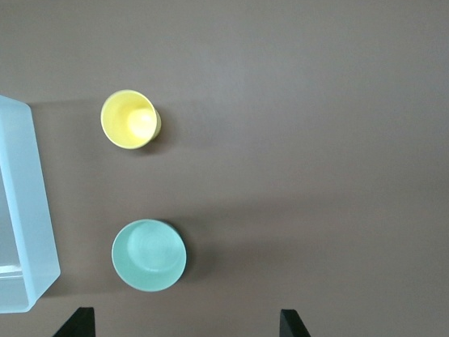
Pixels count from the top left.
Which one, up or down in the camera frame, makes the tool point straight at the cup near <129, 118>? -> up
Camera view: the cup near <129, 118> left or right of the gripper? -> left
